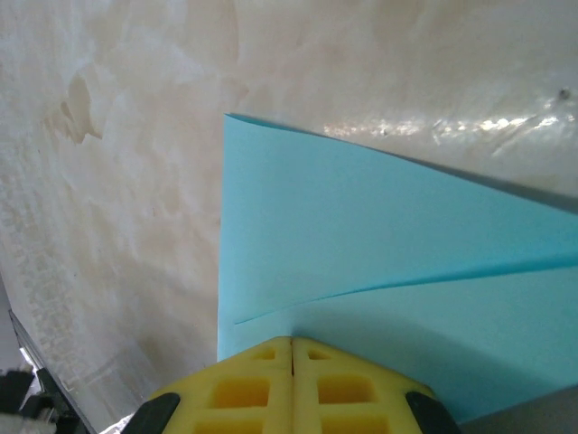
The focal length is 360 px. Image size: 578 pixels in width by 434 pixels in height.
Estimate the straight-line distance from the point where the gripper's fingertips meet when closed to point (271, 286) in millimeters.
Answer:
19

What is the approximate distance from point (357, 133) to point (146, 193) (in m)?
0.092

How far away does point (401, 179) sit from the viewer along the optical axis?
62mm

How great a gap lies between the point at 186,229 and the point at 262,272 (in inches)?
1.46

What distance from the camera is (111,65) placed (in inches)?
4.93

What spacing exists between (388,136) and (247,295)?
0.202 feet

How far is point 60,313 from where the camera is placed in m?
0.306

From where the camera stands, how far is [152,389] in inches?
7.29

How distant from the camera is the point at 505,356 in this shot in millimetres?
57

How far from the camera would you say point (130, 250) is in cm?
15.6

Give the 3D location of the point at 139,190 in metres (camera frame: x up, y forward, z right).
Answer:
(0.012, 0.135, -0.057)

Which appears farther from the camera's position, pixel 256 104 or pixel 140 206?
pixel 140 206

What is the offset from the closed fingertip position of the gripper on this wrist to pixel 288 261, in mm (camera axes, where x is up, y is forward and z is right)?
(25, -7, -1)

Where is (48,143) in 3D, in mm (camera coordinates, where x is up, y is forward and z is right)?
(45, 202, -139)

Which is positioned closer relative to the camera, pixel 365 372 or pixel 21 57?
pixel 365 372

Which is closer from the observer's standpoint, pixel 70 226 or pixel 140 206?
pixel 140 206

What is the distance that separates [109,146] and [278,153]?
9.6 cm

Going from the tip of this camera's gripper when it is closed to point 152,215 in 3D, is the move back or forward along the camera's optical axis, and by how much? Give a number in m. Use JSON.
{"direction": "forward", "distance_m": 0.039}

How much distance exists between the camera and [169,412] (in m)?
0.058

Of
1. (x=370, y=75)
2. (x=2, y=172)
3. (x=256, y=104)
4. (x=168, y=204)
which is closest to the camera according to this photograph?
(x=370, y=75)

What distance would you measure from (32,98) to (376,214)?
0.222 metres

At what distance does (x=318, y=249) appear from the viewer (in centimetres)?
7.9

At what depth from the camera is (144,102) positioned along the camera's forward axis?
0.380 feet

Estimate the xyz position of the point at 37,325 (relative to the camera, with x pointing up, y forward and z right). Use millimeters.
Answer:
(-125, 423, -303)

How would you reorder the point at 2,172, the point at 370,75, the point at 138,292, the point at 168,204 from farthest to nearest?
the point at 2,172 > the point at 138,292 > the point at 168,204 > the point at 370,75

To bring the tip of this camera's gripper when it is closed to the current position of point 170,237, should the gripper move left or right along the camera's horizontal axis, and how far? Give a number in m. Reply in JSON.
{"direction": "left", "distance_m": 0.043}

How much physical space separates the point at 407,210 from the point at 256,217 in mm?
41
